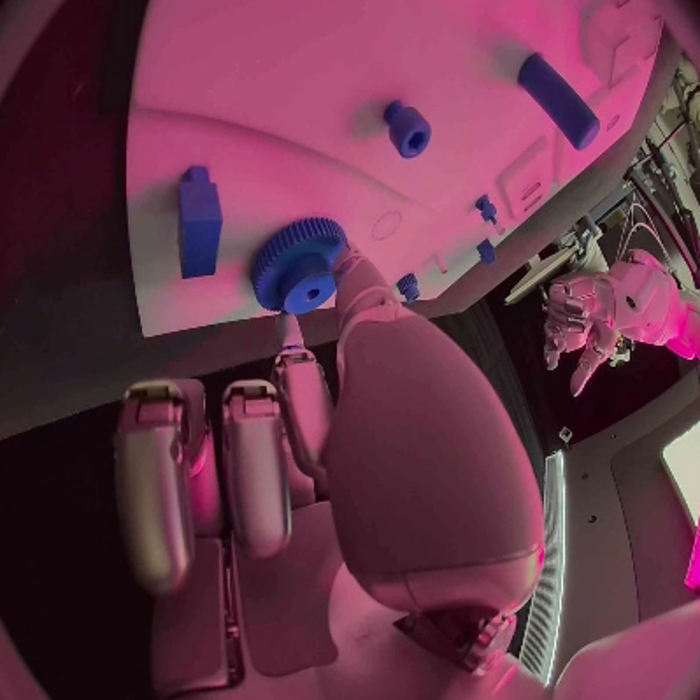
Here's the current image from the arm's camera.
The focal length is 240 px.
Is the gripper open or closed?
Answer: The hand is partly closed, with its thumb and a finger at a toothed blue part.
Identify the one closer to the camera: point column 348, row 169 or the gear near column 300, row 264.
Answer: point column 348, row 169
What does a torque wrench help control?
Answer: It helps control how tightly a bolt or nut is fastened.
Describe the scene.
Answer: A robotic hand reaches toward a pale board that holds several blue parts, including a large toothed wheel, a block and a cylinder. Pink light covers much of the scene. Another robotic hand is visible at the right, near some cables and equipment.
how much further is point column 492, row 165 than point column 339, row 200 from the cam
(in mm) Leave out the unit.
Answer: 22
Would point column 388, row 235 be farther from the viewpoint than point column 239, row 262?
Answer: yes
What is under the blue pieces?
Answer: The blue pieces are on a pale board that looks pink in the light.
